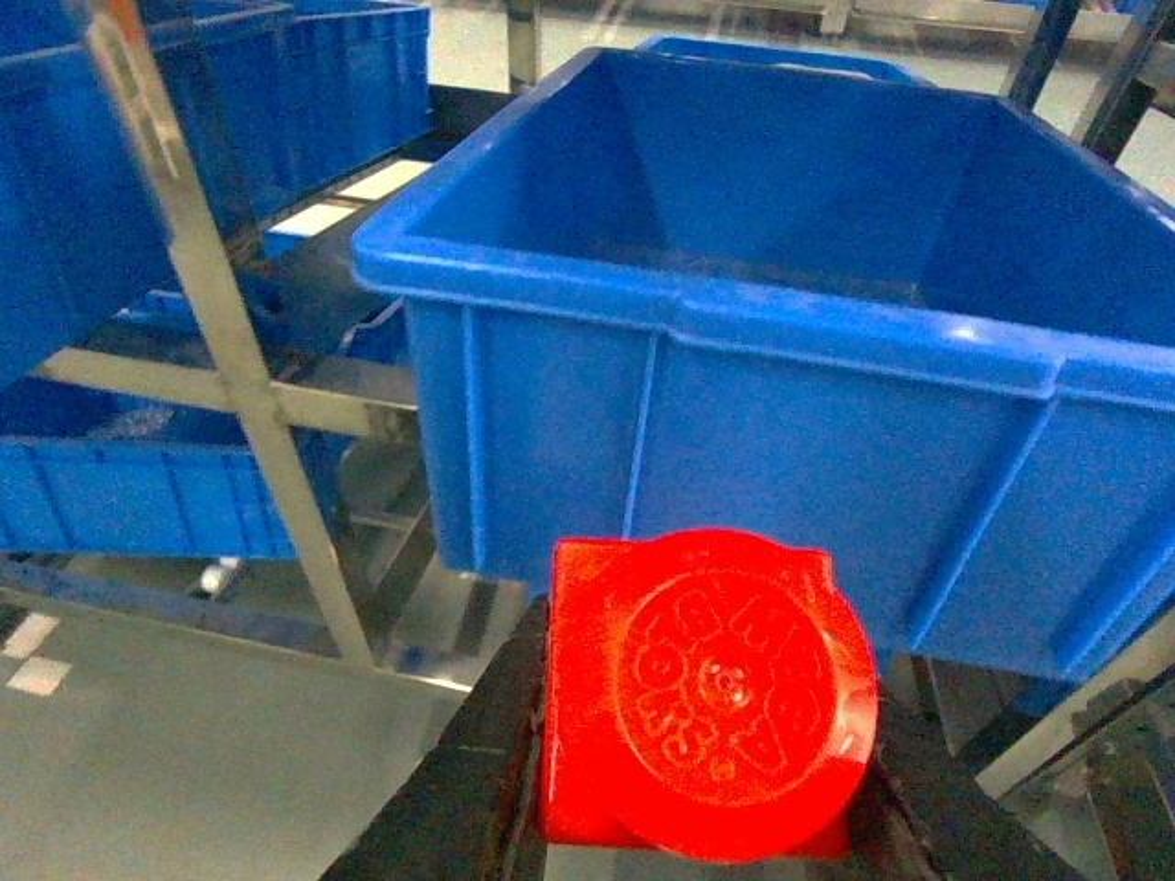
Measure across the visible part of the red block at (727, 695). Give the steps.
True span ≈ 3.1 cm
Edge pixels: (546, 687), (878, 703)
Apparent span = √((878 - 546)² + (703 - 687)²) = 332 px
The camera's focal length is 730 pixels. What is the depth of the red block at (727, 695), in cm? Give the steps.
Distance from the camera = focal length · true span / apparent span = 730 · 3.1 / 332 = 6.8 cm
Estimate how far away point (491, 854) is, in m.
0.061
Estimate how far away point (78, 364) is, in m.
0.506
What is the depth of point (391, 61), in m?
0.933
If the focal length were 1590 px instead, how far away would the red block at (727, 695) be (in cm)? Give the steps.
Distance from the camera = focal length · true span / apparent span = 1590 · 3.1 / 332 = 14.8 cm
